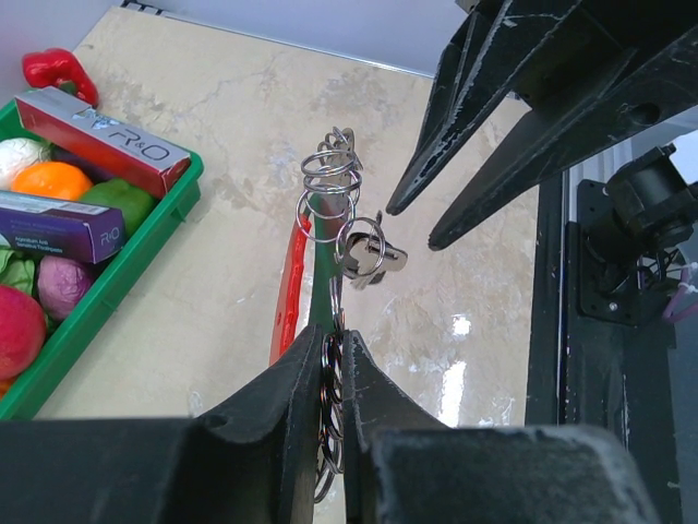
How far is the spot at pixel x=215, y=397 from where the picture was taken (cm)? 42 cm
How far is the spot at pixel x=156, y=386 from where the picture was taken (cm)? 42 cm
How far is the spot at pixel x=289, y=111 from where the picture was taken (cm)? 60 cm
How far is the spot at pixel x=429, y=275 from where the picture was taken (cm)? 50 cm
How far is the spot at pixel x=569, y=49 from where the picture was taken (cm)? 14 cm
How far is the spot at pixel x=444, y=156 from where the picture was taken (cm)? 15 cm
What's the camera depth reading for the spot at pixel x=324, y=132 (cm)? 59 cm
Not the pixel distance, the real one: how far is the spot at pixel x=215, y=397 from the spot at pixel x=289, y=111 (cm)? 40 cm
